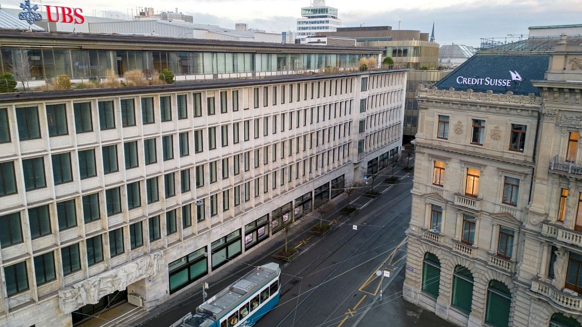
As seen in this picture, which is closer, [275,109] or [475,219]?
[475,219]

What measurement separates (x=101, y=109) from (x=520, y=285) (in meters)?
37.6

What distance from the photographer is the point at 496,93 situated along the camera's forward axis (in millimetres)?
38238

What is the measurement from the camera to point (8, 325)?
107 ft

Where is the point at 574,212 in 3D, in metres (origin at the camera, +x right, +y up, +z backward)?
(21.03, -3.61, -33.29)

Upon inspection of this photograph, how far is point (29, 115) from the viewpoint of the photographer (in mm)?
31940

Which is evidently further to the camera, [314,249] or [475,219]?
[314,249]

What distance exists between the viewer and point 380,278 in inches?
2017

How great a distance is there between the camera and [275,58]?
5871cm

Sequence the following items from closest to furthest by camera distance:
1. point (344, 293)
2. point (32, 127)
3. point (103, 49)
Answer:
point (32, 127) → point (103, 49) → point (344, 293)

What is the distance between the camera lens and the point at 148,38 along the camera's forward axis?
42.9m

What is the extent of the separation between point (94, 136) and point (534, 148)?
35600 millimetres

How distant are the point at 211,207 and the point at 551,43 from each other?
38.1 meters

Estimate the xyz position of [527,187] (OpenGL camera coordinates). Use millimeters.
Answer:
(19063, -1946, -35971)

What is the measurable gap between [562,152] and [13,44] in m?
42.2

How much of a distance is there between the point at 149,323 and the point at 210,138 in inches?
761

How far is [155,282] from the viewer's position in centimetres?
4343

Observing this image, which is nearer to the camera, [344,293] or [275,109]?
[344,293]

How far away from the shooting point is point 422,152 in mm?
42619

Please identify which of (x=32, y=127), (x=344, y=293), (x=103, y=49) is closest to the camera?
(x=32, y=127)

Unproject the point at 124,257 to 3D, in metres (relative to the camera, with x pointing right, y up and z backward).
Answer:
(-15.35, -8.72, -40.25)

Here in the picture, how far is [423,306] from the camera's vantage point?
4538 centimetres

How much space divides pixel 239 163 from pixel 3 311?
89.2 feet
